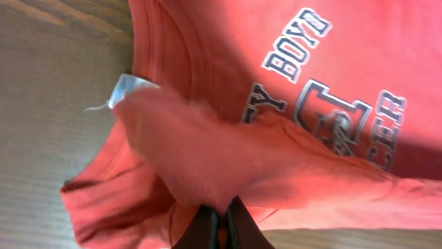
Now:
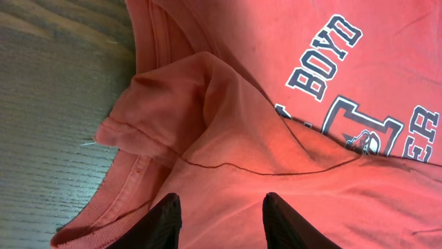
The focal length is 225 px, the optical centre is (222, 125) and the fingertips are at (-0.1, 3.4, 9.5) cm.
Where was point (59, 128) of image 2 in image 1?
[74, 101]
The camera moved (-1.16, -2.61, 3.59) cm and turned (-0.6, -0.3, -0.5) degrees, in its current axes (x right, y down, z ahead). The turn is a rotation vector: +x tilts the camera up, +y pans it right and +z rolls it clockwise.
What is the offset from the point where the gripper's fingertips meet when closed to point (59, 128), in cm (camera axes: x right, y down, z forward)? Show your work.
Same point in image 1: (74, 101)
Lens distortion: small
Corrected for the turn = (74, 101) rotated by (0.6, 0.3, 0.5) degrees = (76, 97)
Disparity in y = 97 - 128 = -31 px
Pixels from centre = 97 - 125 = -28 px
Depth = (focal length · move down - pixels from centre · move ahead) / disparity = (225 · (-2.61) - (-28) · 3.59) / (-31) = (-587.25 - (-100.52)) / (-31) = -486.73 / (-31) = 15.7 cm
Right of the camera = (x - centre x) · depth / focal length = (59 - 222) · 15.7 / 225 = -11.4 cm
Down from the camera = (y - centre y) · depth / focal length = (128 - 125) · 15.7 / 225 = 0.2 cm
Offset = (right, down, depth) - fingertips = (-11.4, 0.2, 15.7) - (-0.1, 3.4, 9.5) = (-11.3, -3.2, 6.2) cm
Between the fingers? no
